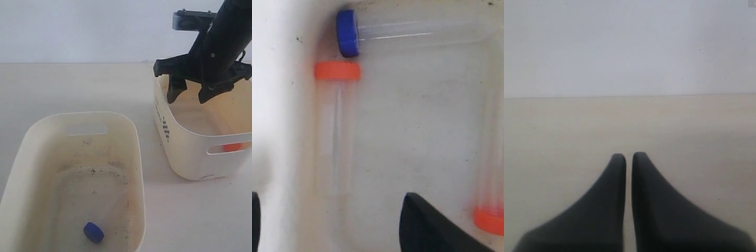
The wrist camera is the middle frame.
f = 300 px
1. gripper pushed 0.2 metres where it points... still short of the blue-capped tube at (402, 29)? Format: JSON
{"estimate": false}
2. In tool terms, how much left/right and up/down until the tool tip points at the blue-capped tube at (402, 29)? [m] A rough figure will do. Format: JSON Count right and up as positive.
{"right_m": 0.06, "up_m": 0.07}
